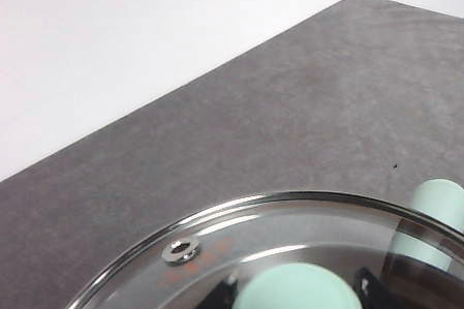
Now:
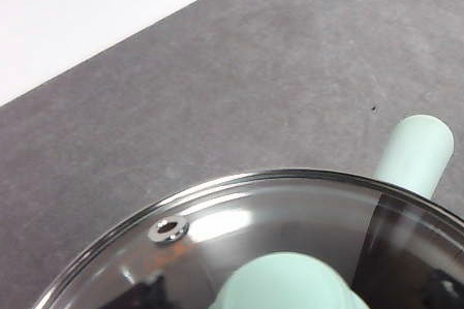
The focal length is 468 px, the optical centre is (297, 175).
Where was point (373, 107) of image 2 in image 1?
[395, 165]
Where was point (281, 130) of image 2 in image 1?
[307, 186]
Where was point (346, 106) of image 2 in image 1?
[369, 164]
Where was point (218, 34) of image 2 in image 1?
[248, 93]
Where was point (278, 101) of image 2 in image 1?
[304, 158]
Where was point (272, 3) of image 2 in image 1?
[298, 65]
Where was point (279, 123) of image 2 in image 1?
[305, 179]
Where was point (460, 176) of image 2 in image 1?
out of view
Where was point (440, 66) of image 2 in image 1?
[459, 127]
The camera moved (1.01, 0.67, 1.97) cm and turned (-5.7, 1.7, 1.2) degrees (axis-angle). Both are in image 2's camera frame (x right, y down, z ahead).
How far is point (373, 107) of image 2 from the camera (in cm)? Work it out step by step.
In image 1: (395, 165)
Lens distortion: small
Without the rotation = (395, 165) rotated by (5.7, -1.7, -1.2) degrees = (381, 116)
Shift in y = 116 − 107 = 9 px, too small to triangulate
Depth by eye ≈ 43.5 cm
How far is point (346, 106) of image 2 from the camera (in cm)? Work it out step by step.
In image 1: (369, 164)
Lens distortion: small
Without the rotation = (369, 164) rotated by (5.7, -1.7, -1.2) degrees = (355, 116)
Shift in y = 116 − 106 = 10 px
Pixels from centre = 116 − 175 = -59 px
Depth = (focal length × move down − pixels from centre × move ahead) ÷ shift = (468 × 0.67 − (-59) × 1.97) ÷ 10 = (313.56 − (-116.23)) ÷ 10 = 429.79 ÷ 10 = 43.0 cm
